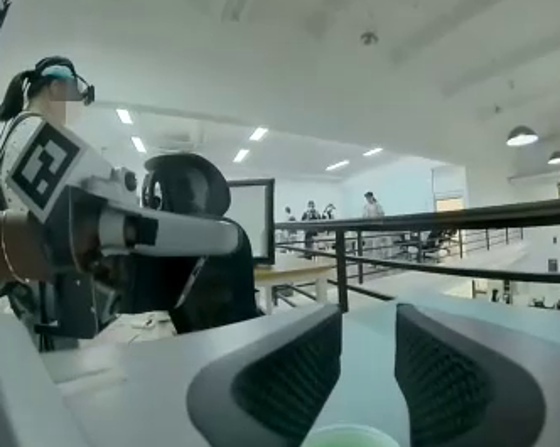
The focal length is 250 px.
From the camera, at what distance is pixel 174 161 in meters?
0.641

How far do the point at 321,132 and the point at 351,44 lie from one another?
153.4 centimetres

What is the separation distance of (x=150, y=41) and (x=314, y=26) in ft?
6.994

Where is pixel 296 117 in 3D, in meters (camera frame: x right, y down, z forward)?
(0.161, -1.420, 3.311)

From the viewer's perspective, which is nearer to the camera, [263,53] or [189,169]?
[189,169]

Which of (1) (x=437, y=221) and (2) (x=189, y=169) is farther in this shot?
(1) (x=437, y=221)

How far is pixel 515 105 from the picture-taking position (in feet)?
11.689

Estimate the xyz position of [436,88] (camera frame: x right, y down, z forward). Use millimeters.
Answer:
(2947, -2695, 3946)

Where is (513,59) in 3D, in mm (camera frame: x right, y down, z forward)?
(3699, -2742, 2496)

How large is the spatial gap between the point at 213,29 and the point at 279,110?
1.333 meters

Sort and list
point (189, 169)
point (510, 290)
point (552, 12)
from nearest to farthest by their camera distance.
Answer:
1. point (189, 169)
2. point (552, 12)
3. point (510, 290)

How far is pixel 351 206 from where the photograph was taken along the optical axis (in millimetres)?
6205

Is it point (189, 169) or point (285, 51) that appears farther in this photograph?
point (285, 51)

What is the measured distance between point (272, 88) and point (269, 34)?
76.1 centimetres

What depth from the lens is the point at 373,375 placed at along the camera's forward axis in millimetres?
367

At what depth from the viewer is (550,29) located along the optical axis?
1648 mm

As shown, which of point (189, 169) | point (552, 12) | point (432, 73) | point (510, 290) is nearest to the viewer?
point (189, 169)

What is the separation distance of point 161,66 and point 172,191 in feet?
9.471

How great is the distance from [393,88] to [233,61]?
2662 mm

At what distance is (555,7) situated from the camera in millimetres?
1294

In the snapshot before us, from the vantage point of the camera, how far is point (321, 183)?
20.997ft

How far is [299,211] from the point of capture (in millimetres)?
6618

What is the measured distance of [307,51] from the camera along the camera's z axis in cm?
315.6
